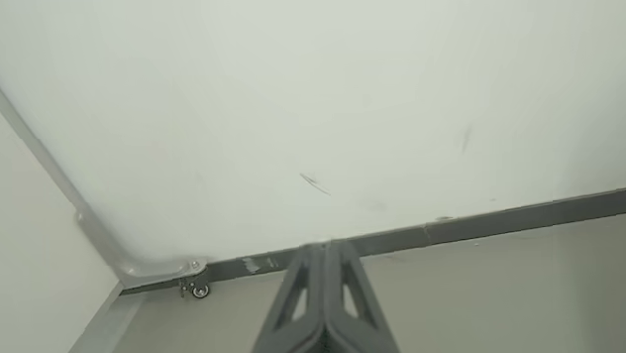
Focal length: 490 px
**How far off is the spot at pixel (539,318) from whoever took this picture? Tell me briefly.**
The range from the camera to the spot at pixel (539,318) is 69.7 cm.

**I need the actual distance from the spot at pixel (361,211) to the spot at pixel (38,308), not the on-screen one. Tell me briefly.**
Going straight from the spot at pixel (361,211) to the spot at pixel (38,308) covers 64.9 cm.

**the depth at the spot at pixel (273,90)? Tell me briefly.**
The spot at pixel (273,90) lies at roughly 84.3 cm from the camera.

**Say the depth of the spot at pixel (396,257). Tell me briefly.**
In camera coordinates, the spot at pixel (396,257) has a depth of 93.3 cm.

**Find the depth of the spot at pixel (38,308). Tell me briefly.**
Seen from the camera, the spot at pixel (38,308) lies at a depth of 89.8 cm.

